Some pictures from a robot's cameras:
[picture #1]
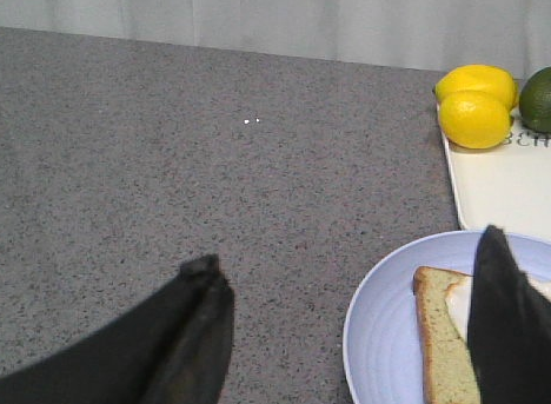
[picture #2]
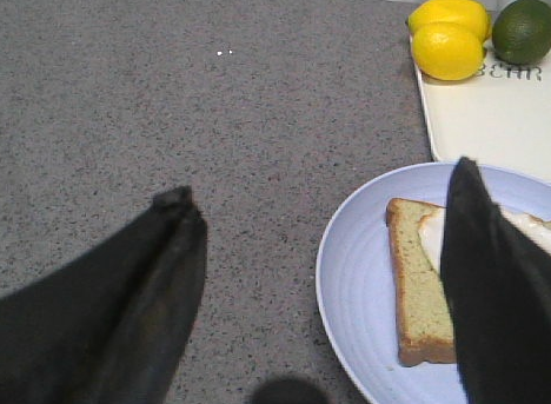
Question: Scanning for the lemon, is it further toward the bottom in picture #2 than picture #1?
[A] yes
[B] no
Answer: B

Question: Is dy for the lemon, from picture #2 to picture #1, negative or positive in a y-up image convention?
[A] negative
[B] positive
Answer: A

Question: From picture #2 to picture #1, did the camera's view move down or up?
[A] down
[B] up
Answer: B

